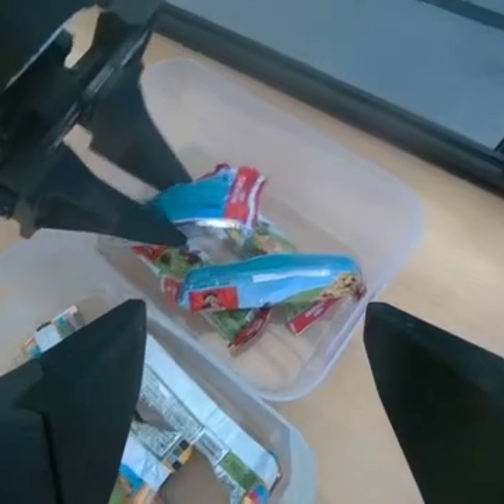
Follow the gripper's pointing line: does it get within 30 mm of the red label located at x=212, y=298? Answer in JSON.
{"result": false}

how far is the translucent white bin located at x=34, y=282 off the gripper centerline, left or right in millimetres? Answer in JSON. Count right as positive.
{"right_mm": -143}

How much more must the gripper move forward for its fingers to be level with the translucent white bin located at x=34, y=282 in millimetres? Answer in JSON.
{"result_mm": 201}

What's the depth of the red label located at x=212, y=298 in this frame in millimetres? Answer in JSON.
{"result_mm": 270}

